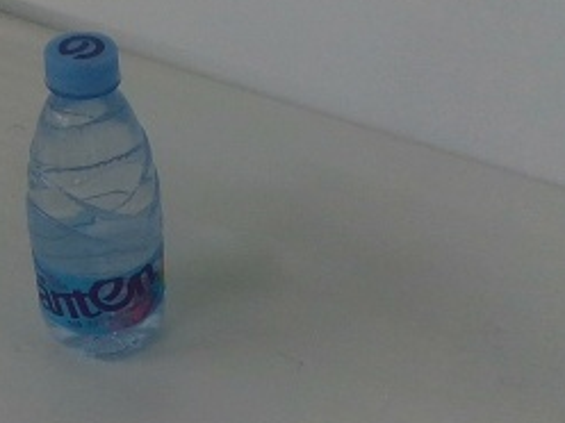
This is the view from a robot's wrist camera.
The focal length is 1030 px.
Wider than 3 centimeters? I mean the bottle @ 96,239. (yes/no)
yes

